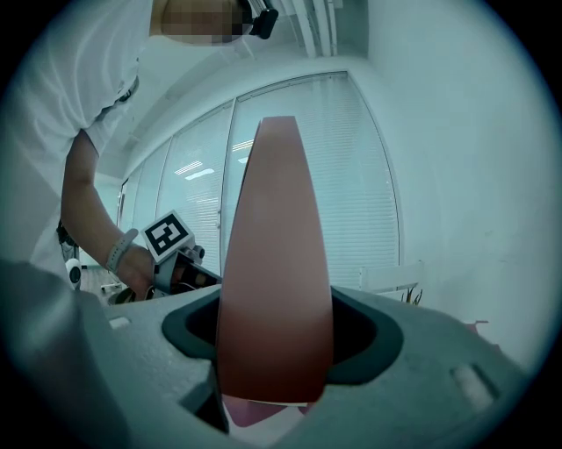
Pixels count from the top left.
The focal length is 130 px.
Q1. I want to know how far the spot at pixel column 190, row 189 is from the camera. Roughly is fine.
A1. about 1028 millimetres

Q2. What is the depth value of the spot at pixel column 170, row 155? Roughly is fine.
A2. about 1230 millimetres

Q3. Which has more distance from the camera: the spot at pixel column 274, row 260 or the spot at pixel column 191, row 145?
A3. the spot at pixel column 191, row 145

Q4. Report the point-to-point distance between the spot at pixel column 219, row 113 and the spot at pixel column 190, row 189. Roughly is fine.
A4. about 823 millimetres

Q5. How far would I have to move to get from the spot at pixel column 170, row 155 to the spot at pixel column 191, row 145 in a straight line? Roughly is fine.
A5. about 419 millimetres

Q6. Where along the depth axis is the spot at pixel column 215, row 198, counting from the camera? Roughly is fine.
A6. about 923 millimetres

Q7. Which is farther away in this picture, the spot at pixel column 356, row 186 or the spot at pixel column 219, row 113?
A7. the spot at pixel column 219, row 113

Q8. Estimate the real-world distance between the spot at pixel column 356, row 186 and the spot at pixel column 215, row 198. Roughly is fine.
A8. about 935 millimetres

